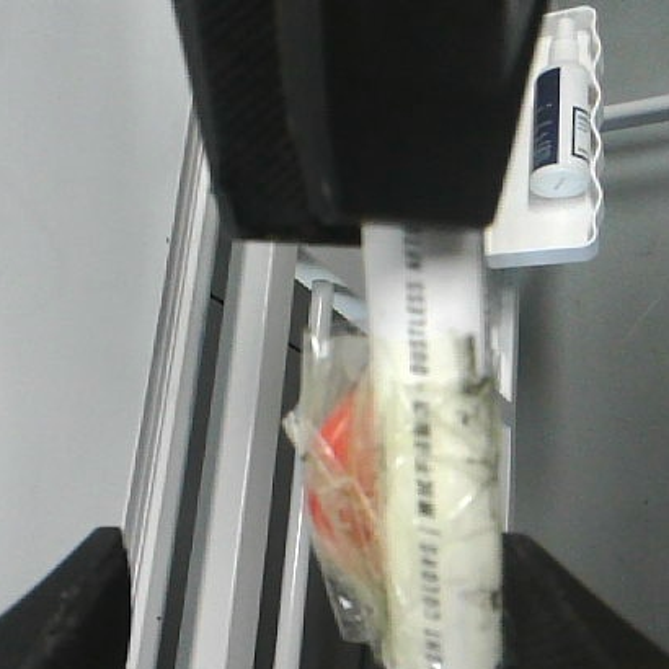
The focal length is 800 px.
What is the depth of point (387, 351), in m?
0.10
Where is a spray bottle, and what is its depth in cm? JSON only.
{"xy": [555, 132], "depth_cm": 56.3}
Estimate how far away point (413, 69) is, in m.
0.08
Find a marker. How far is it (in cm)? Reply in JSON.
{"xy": [438, 540], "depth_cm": 9.8}
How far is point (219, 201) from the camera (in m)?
0.10
